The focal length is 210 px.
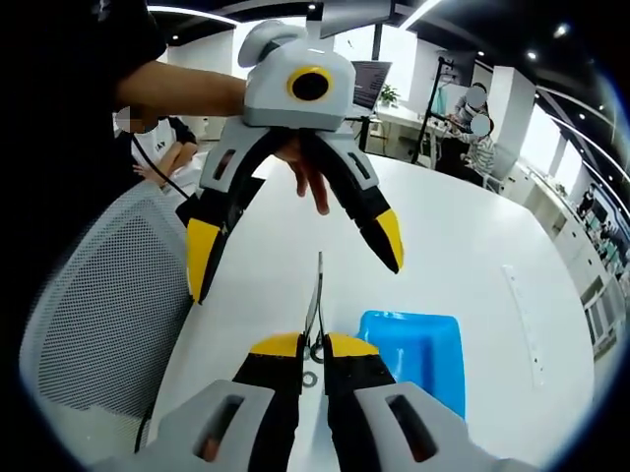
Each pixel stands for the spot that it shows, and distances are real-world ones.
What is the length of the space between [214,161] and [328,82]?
9.2 cm

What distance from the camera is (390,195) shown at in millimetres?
473

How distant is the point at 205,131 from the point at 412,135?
320.2cm

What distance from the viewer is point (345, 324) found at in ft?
0.79

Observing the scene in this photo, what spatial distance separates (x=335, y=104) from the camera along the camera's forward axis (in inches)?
4.84

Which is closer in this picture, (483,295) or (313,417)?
(313,417)

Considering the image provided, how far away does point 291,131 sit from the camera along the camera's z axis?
14.9cm

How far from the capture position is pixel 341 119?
13.6cm

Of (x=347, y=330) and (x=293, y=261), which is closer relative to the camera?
(x=347, y=330)

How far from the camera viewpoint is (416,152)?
178.7cm

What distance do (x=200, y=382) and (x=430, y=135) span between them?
2413 mm

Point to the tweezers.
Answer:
(317, 296)

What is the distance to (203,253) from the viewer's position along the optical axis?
112 millimetres

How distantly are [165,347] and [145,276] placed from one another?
4.00 inches

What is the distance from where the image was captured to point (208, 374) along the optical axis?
0.17 meters

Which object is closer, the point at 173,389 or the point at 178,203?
the point at 173,389

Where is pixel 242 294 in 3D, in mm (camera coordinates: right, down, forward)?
(-98, 72, 256)

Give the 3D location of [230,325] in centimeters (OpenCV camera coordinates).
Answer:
(-10.5, 10.5, 22.3)
